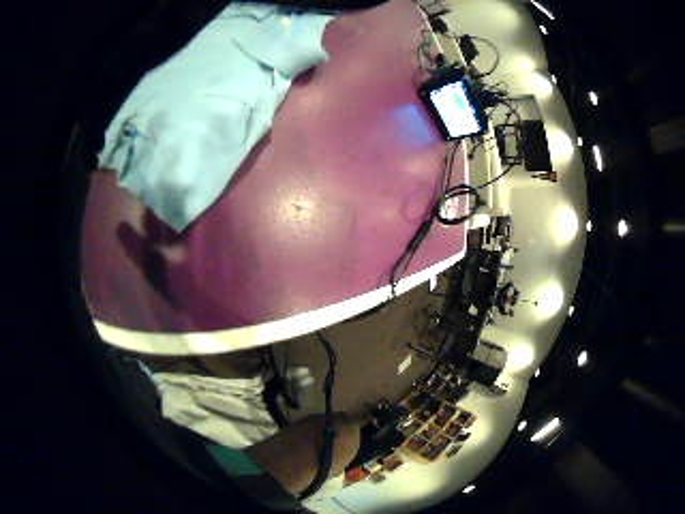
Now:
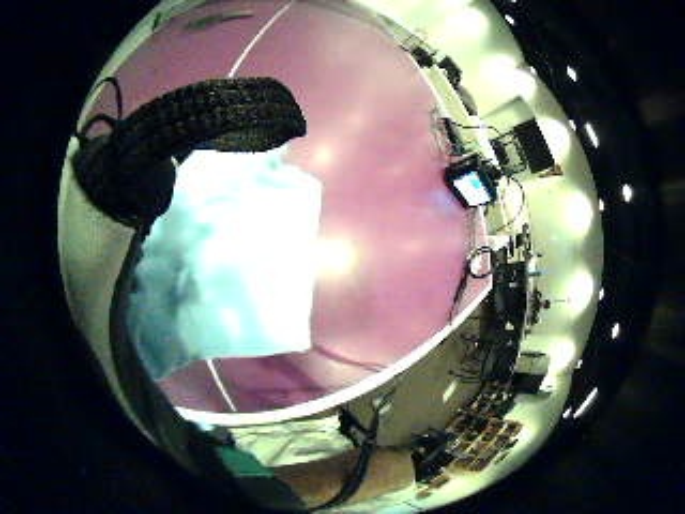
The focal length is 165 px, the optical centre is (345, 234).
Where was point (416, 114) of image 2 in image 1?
[399, 23]
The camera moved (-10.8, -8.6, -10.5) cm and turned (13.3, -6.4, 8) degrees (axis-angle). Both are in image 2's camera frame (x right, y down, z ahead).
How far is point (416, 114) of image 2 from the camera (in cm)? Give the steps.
Match in image 1: (399, 23)
Lens distortion: too large to triangulate
Depth ≈ 34.5 cm
